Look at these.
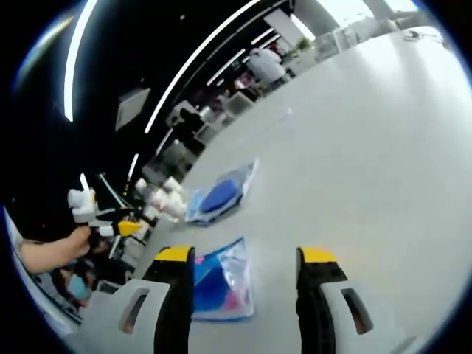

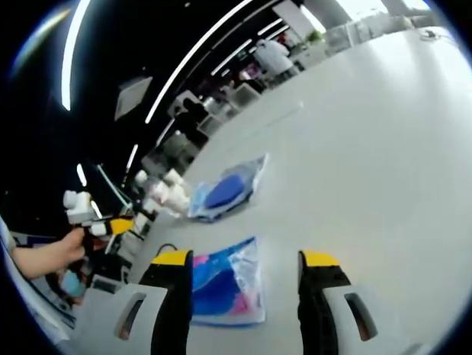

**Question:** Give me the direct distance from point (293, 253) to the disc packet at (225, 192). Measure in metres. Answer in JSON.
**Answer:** {"value_m": 0.201}

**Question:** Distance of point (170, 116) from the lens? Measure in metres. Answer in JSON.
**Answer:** {"value_m": 4.355}

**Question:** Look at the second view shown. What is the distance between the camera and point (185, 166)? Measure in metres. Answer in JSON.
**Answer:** {"value_m": 4.614}

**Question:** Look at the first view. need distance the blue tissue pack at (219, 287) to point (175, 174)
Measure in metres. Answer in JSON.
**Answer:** {"value_m": 4.784}

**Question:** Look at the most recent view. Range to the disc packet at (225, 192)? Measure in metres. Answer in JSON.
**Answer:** {"value_m": 0.318}

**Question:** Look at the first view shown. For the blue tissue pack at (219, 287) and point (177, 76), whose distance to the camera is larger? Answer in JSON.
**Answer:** {"value": "point (177, 76)"}

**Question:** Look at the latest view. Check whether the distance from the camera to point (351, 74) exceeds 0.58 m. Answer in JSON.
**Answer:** {"value": false}

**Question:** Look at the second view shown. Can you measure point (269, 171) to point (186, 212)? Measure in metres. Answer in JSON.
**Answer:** {"value_m": 0.234}

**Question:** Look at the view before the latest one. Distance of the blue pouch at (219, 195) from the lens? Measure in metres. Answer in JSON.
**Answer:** {"value_m": 0.329}

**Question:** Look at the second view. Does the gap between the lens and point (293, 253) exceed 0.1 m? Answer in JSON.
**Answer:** {"value": true}

